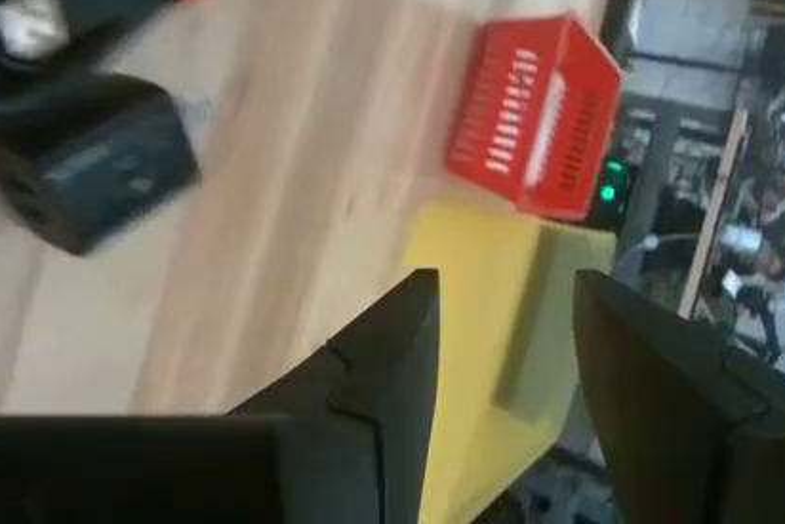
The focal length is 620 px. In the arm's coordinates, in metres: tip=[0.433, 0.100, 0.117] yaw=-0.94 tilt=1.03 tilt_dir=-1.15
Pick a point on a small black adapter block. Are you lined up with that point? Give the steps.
Small black adapter block: pixel (96, 172)
Spot straight below the gripper: (147, 146)
Gap right in the picture ~ -0.015 m
Gap up in the picture ~ 0.000 m
Picture right, in the arm's axes = (cos(yaw), sin(yaw)) = (cos(-0.94), sin(-0.94)) = (0.590, -0.808)
Picture up, in the arm's axes = (-sin(yaw), cos(yaw)) = (0.808, 0.590)
Move = gap right * picture right + gap up * picture up = -0.015 * (0.590, -0.808) + 0.000 * (0.808, 0.590) = (-0.009, 0.012) m
New position = tip + move = (0.433, 0.100) + (-0.009, 0.012) = (0.424, 0.112) m
Length of the move = sqrt((-0.009)**2 + 0.012**2) = 0.015 m
Lined up (within 0.02 m)? 0.015 < 0.02, so yes
